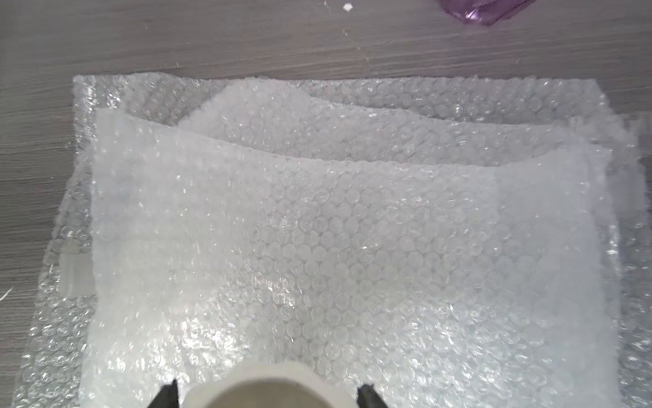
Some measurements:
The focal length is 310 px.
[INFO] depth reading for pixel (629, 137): 10.0in
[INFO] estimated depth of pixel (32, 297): 7.7in
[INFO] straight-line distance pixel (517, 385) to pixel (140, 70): 13.5in
